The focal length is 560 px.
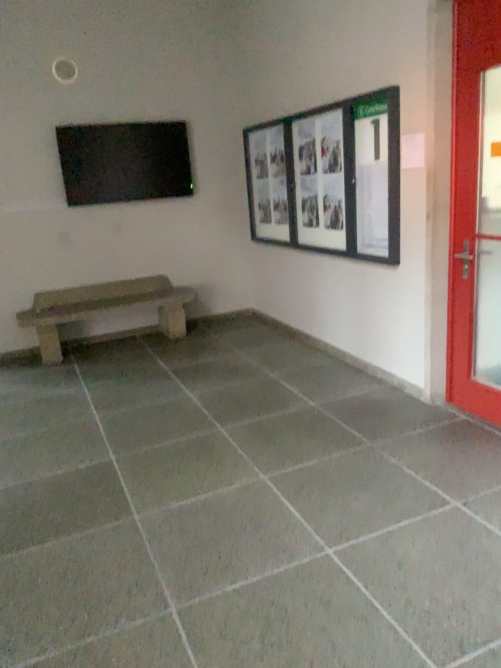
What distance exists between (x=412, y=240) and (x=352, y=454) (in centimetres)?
144

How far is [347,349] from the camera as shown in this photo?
15.0ft

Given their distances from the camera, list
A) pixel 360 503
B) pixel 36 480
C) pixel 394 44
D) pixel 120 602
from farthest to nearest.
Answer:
pixel 394 44
pixel 36 480
pixel 360 503
pixel 120 602

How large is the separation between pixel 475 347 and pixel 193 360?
2.45m

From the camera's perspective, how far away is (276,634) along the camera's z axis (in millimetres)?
1949

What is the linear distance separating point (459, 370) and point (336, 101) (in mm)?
2129

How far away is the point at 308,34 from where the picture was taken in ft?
14.1

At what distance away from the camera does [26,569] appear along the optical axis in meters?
2.41

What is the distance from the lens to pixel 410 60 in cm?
331

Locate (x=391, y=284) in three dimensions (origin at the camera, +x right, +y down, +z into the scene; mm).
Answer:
(998, -297, 3900)

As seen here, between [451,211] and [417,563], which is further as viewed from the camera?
[451,211]

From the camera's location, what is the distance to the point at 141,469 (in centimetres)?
315

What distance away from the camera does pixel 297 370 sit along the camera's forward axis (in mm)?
4469

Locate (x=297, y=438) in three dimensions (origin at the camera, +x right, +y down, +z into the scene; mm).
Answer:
(292, 679, 3373)

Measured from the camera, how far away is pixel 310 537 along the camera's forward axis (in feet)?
8.05

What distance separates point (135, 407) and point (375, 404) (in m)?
1.71

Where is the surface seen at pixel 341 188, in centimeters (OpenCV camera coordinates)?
(71, -106, 425)

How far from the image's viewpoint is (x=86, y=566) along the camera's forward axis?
2.39 metres

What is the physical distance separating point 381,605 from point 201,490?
1.14m

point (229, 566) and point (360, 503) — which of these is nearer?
point (229, 566)

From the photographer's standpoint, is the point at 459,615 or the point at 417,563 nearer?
the point at 459,615

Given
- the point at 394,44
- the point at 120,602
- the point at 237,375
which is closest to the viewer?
the point at 120,602

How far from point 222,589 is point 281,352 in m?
2.89
